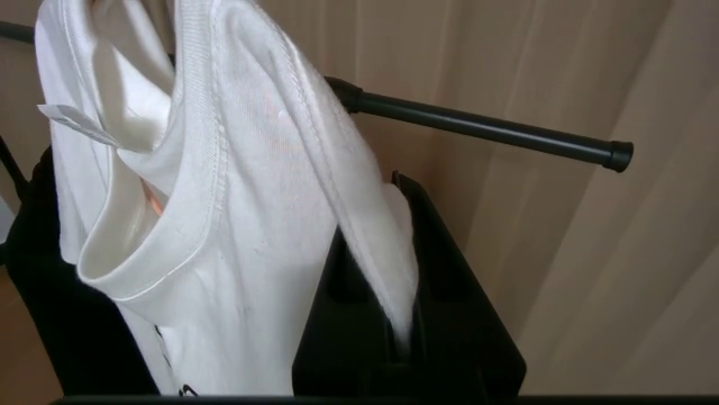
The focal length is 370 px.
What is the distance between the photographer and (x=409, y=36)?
0.546 meters

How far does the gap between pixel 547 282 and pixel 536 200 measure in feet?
0.619

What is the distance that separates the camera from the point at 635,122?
0.484 m

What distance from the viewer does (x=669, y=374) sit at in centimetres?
68.4

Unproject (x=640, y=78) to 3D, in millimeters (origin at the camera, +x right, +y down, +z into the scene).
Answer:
(365, -161, 456)

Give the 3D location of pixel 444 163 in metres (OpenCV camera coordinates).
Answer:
(0.154, -0.070, 0.635)

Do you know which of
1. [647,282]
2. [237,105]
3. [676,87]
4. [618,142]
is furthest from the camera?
[647,282]

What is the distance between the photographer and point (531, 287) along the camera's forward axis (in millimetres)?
708

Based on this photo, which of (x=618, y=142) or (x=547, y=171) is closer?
(x=618, y=142)

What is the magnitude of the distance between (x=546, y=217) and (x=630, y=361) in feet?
1.224

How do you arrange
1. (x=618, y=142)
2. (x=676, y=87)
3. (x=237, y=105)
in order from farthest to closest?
(x=676, y=87) → (x=618, y=142) → (x=237, y=105)

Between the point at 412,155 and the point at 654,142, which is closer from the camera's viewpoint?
the point at 654,142

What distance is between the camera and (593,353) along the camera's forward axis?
0.734 meters

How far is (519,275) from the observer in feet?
2.309

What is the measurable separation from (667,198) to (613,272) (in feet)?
0.529

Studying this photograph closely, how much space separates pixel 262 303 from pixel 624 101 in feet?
1.793

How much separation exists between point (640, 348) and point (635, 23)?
0.589 m

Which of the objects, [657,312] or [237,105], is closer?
[237,105]

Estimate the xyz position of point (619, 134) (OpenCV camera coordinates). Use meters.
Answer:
(0.368, -0.097, 0.498)

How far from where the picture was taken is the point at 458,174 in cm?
63.5

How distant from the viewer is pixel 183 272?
16.8 centimetres

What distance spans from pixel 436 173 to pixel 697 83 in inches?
14.26

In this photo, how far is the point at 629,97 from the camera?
47.1cm
